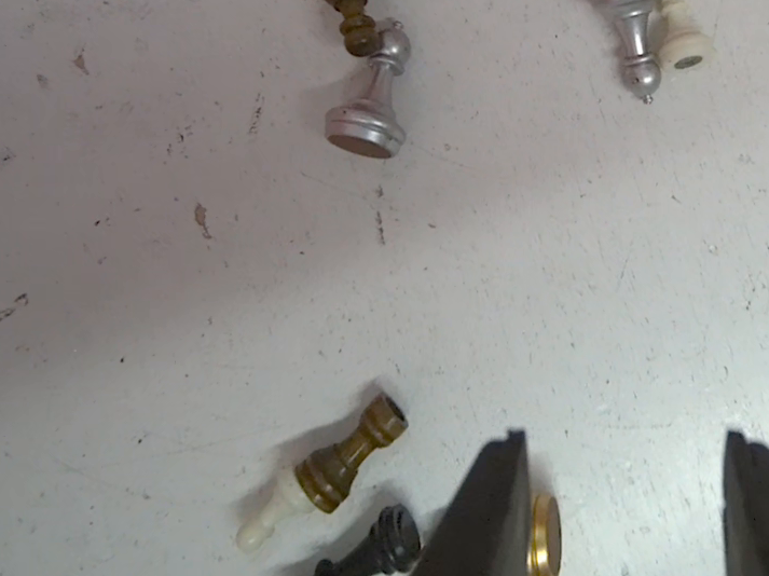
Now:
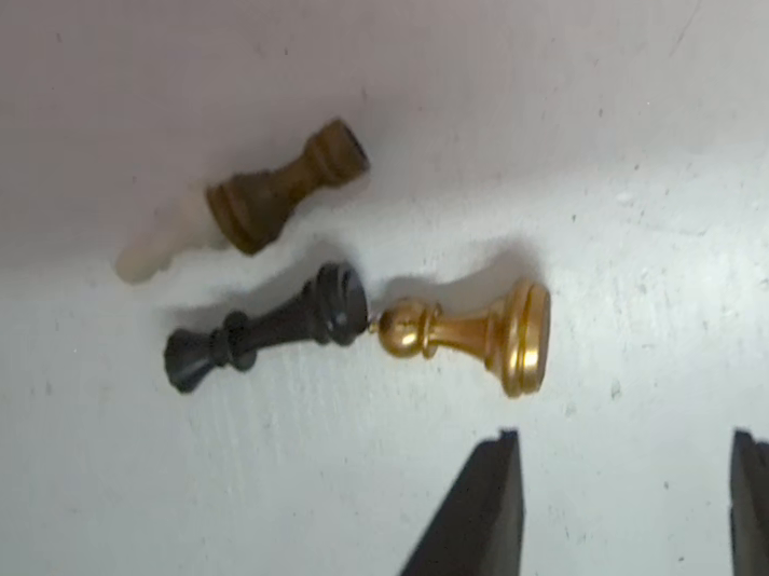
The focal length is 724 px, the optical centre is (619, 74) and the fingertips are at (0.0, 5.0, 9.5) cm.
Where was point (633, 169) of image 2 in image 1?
[605, 383]
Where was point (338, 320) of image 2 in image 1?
[397, 552]
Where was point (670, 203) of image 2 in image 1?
[639, 404]
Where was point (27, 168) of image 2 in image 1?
[170, 477]
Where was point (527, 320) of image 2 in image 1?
[536, 524]
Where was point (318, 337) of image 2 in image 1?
[385, 569]
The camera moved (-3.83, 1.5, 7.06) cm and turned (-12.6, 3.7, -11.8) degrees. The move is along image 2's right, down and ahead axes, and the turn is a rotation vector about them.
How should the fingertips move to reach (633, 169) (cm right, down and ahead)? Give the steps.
Match in image 1: (605, 383)
Lens distortion: small
With the camera's turn undone = (605, 383) rotated by (12.6, -3.7, 11.8) degrees = (517, 197)
Disparity in x = 517 - 633 = -116 px
Pixels from centre = 517 - 619 = -102 px
Depth = (focal length * move right - pixels from centre * move ahead) / disparity = (724 * (-3.83) - (-102) * 7.06) / (-116) = (-2772.92 - (-720.12)) / (-116) = -2052.8 / (-116) = 17.7 cm
Right of the camera = (x - centre x) * depth / focal length = (633 - 619) * 17.7 / 724 = 0.3 cm
Down from the camera = (y - centre y) * depth / focal length = (169 - 74) * 17.7 / 724 = 2.3 cm
From the fingertips = (right, down, depth) - fingertips = (0.3, 2.3, 17.7) - (0.0, 5.0, 9.5) = (0.3, -2.7, 8.2) cm
If I closed now, would that point be between the fingertips? no
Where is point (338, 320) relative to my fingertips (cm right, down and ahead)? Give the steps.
Match in image 1: (397, 552)
Lens distortion: small, but non-square pixels can throw off triangulation
Depth ≈ 16.2 cm
Right of the camera ≈ -6.3 cm
Down from the camera ≈ 5.2 cm
From the fingertips = (right, down, depth) - fingertips = (-6.3, 5.2, 16.2) - (0.0, 5.0, 9.5) = (-6.3, 0.2, 6.7) cm
If I closed now, would that point be between the fingertips? no
